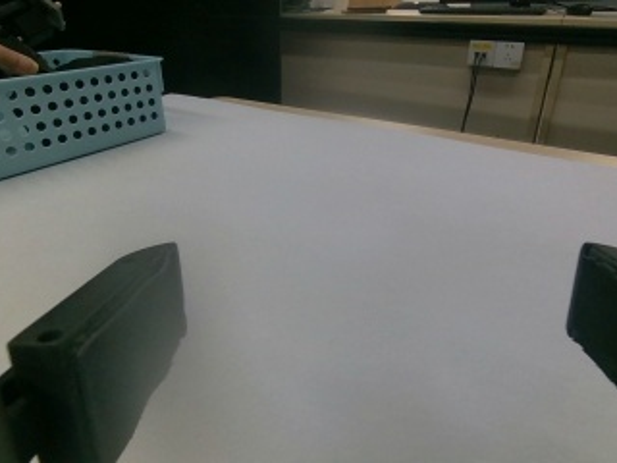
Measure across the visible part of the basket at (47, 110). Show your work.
Physical size ≈ 8.0 cm
Edge pixels: (31, 76), (56, 163)
Size in the image = √((56 − 31)² + (163 − 76)²) = 91 px
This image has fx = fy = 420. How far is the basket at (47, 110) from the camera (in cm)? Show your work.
Distance = focal length × physical size / size in the image = 420 × 8.0 / 91 = 36.9 cm
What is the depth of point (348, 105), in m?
1.681
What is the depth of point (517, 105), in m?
1.389
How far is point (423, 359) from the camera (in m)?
0.189
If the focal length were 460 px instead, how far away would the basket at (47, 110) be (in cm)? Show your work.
Distance = focal length × physical size / size in the image = 460 × 8.0 / 91 = 40.4 cm
